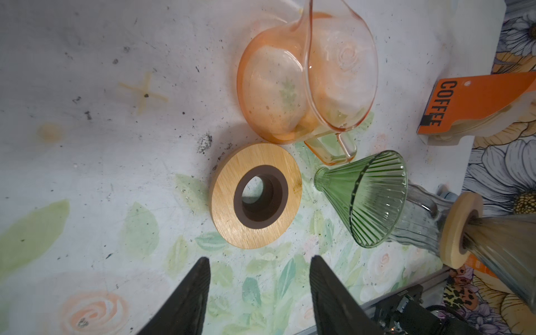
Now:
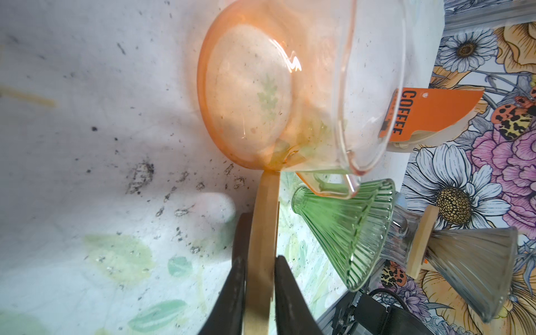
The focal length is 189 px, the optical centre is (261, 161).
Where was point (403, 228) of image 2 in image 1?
[434, 212]
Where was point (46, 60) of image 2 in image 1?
[166, 78]
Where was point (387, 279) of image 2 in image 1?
[451, 299]
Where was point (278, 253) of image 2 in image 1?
[304, 224]
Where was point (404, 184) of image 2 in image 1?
[466, 188]
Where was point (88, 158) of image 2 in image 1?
[180, 129]
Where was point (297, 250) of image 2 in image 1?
[323, 226]
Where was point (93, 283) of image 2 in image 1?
[179, 204]
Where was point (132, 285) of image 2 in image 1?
[198, 213]
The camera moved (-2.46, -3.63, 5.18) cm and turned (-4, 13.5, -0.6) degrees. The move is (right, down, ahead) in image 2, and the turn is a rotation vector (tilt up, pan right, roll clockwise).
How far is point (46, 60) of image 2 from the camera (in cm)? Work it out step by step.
Same point in image 1: (166, 78)
Lens distortion: small, but non-square pixels can throw off triangulation
Depth ≈ 7.5 cm
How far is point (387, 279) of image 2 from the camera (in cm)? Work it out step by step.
Same point in image 1: (451, 299)
Lens distortion: small, but non-square pixels can throw off triangulation
Depth ≈ 68.8 cm
